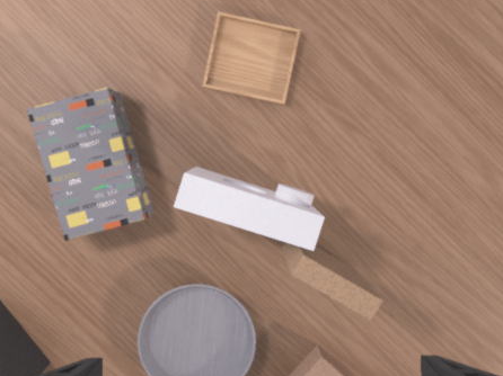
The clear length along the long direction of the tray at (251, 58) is 9 centimetres.
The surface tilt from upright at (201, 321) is 90 deg.
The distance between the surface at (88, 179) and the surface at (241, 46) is 22 centimetres.
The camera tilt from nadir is 5 deg.
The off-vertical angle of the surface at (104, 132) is 90 deg.
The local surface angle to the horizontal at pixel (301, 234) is 0 deg.
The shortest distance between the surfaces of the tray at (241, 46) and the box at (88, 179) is 9 centimetres.
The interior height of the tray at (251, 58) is 1 centimetre.
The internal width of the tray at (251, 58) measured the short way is 8 centimetres.
